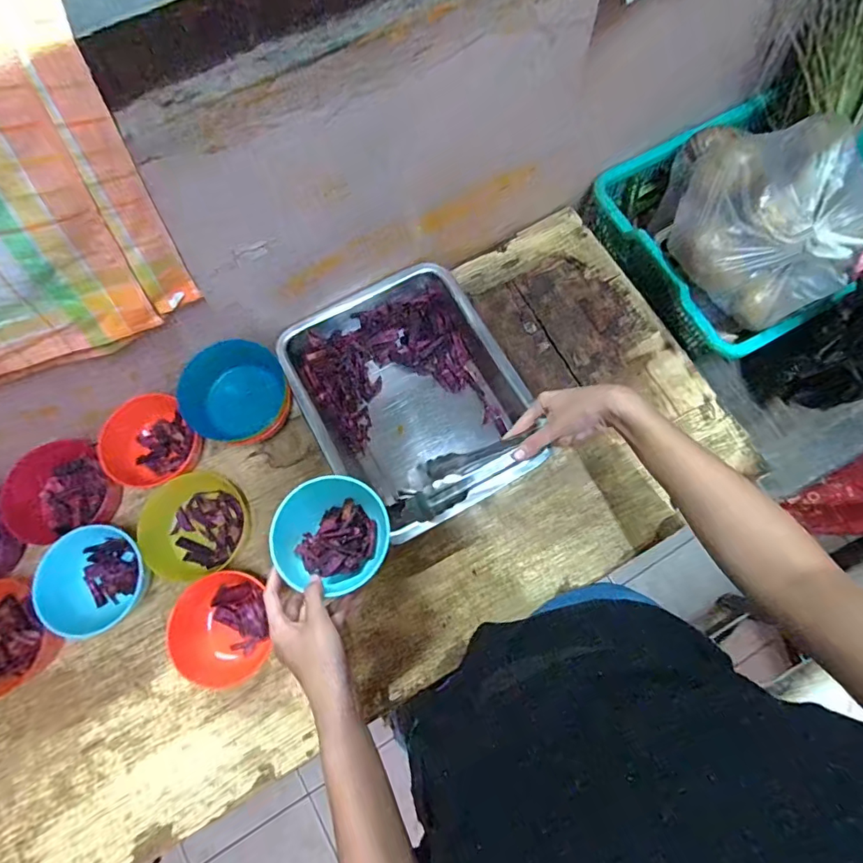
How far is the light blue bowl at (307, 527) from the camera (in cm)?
48.5
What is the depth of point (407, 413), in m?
0.574
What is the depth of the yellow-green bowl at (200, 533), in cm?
55.3
